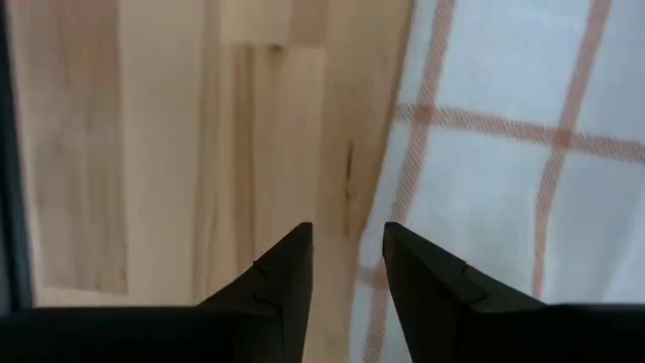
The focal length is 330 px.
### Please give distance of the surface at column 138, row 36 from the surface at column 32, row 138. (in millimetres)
70

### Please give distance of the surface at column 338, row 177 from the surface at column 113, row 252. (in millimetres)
114

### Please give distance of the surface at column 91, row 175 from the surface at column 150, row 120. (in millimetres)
40

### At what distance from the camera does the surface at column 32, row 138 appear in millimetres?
149

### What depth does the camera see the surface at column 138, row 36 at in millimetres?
137

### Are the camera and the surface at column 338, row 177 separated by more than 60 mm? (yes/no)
yes

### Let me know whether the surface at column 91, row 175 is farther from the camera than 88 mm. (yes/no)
yes

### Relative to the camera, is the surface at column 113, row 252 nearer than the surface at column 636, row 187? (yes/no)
no

